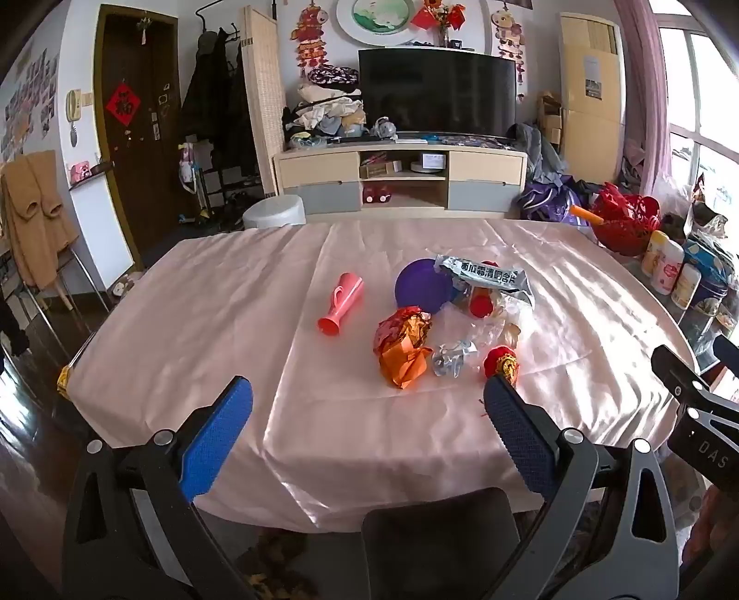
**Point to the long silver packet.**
x=487, y=275

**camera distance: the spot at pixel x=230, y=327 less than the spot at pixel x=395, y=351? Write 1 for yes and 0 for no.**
0

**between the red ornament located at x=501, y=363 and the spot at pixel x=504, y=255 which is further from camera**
spot at pixel x=504, y=255

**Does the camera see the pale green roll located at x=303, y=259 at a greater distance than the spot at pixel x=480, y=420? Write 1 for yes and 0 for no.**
no pale green roll in view

